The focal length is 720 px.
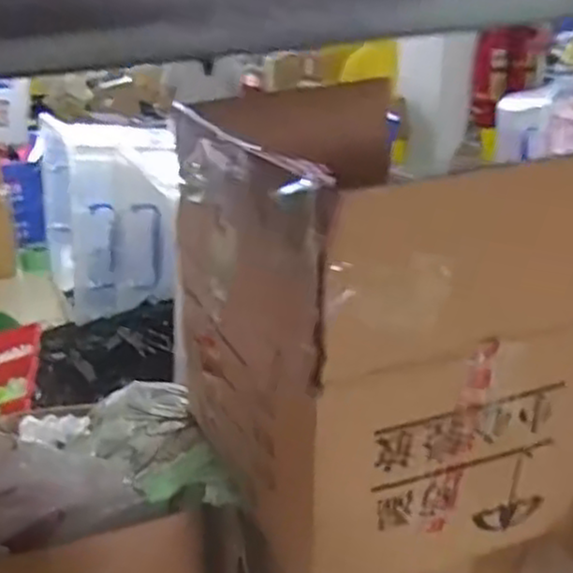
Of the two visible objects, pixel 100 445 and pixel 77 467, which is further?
pixel 100 445

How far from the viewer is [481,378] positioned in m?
0.447

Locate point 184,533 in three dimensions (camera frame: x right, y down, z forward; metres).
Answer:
(-0.086, 0.210, 0.580)

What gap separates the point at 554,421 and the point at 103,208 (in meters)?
0.854

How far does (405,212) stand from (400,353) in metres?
0.085

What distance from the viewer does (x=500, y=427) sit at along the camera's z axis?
1.529 ft

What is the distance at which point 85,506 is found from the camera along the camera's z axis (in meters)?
0.564

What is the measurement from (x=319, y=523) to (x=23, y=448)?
0.249 meters

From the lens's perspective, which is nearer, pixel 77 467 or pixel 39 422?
pixel 77 467

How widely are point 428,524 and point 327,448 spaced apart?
0.108 m

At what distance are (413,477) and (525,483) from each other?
0.312 ft

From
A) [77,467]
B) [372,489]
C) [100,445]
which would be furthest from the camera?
[100,445]

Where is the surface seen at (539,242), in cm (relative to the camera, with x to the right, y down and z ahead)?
(14.2, -2.1, 44.6)

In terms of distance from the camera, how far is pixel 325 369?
0.398 m

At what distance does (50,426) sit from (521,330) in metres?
0.478

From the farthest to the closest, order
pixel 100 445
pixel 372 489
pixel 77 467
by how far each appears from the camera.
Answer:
1. pixel 100 445
2. pixel 77 467
3. pixel 372 489

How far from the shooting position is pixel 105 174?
3.734ft

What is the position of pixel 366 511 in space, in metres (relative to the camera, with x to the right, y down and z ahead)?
(0.050, 0.144, 0.449)

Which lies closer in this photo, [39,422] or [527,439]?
[527,439]

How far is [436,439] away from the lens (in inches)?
17.75

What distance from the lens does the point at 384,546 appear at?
0.463 m

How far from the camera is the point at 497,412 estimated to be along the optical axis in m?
0.462

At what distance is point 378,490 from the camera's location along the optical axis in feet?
1.464
